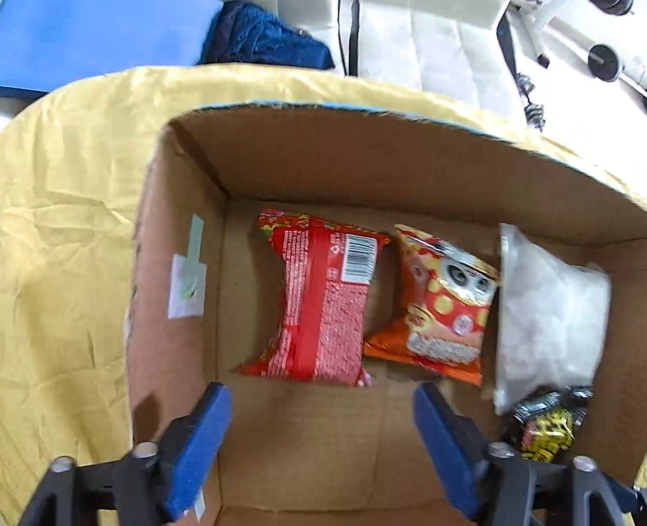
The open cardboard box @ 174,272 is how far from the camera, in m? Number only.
0.134

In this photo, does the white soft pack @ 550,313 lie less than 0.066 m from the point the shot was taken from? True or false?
false

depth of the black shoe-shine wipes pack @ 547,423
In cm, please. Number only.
15.0

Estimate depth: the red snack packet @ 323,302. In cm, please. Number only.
17.6

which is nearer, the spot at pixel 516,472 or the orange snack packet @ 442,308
spot at pixel 516,472

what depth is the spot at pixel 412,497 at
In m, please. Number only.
0.182

